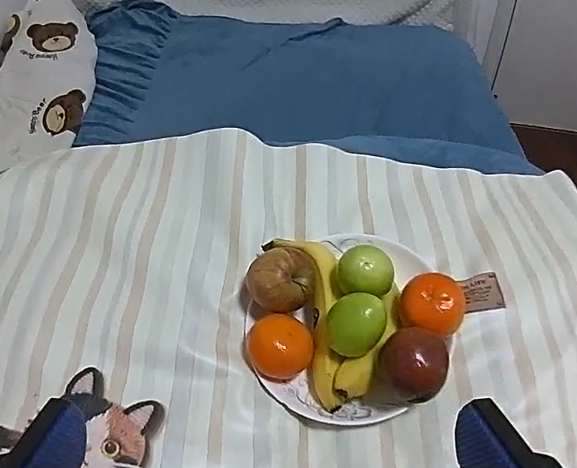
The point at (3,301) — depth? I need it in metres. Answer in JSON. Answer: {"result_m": 0.44}
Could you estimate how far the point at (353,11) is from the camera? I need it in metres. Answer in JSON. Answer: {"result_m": 1.55}
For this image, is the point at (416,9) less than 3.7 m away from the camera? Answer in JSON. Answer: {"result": true}
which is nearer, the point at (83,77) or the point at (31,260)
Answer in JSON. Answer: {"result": "point at (31,260)"}
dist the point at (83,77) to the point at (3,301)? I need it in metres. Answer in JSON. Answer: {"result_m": 0.97}
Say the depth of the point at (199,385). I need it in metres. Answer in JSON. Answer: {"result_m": 0.42}
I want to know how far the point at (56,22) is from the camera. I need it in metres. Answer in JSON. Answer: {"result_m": 1.23}
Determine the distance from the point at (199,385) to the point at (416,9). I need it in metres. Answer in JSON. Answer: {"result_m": 1.52}
